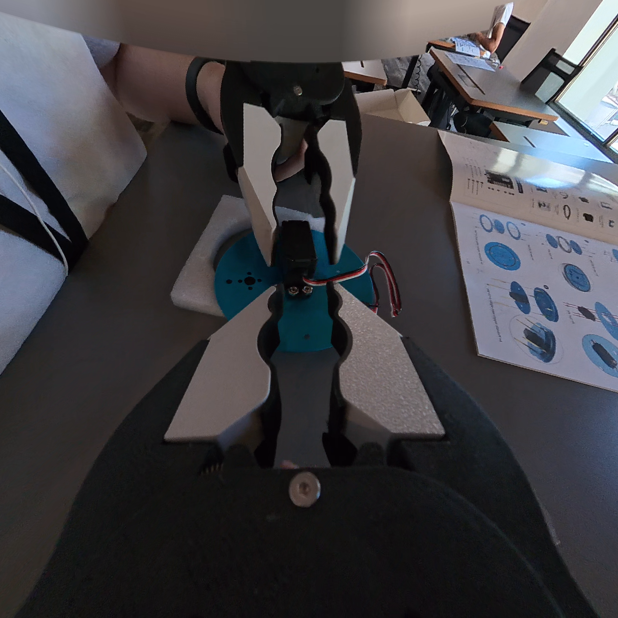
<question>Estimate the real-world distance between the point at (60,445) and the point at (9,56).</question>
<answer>~218 mm</answer>
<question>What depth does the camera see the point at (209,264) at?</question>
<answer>The camera is 198 mm from the point at (209,264).</answer>
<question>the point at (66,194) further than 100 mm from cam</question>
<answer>yes</answer>
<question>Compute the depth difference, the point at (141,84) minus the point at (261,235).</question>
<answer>100 mm.</answer>
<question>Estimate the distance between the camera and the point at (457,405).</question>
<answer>Roughly 71 mm from the viewpoint.</answer>
